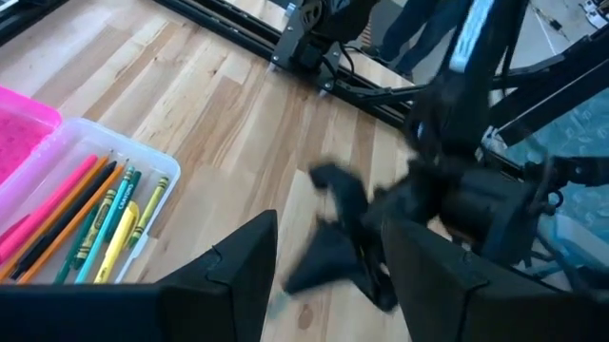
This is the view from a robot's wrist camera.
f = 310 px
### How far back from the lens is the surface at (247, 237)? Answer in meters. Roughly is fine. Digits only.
0.08

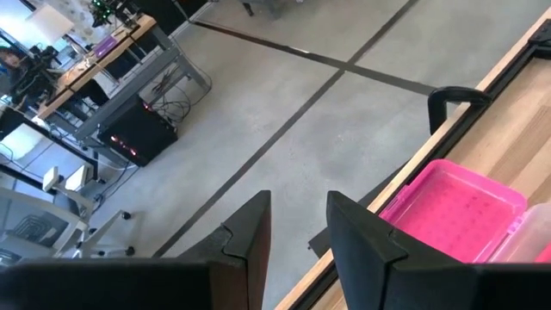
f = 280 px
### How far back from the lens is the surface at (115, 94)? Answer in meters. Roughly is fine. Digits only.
2.40

